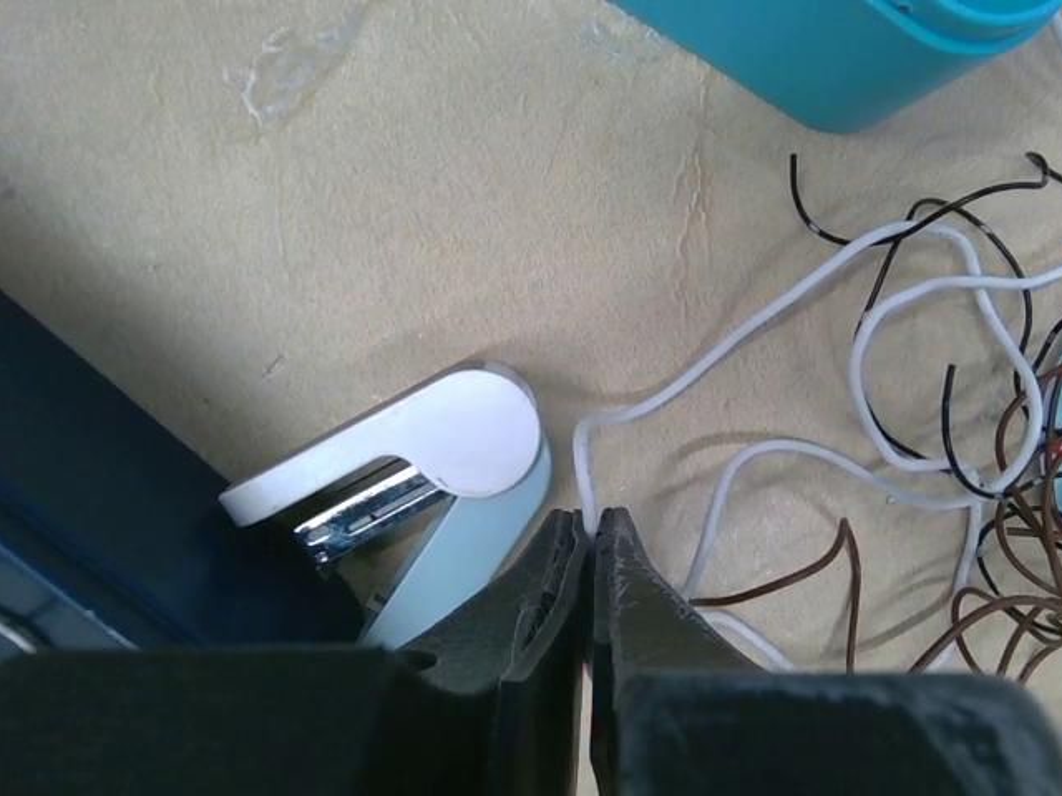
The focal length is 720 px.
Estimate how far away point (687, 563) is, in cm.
18.1
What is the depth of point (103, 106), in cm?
14.9
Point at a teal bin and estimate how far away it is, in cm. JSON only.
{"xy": [838, 58], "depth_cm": 13.9}
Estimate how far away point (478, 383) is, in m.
0.140
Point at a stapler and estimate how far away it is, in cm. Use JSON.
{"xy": [447, 443], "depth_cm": 14.1}
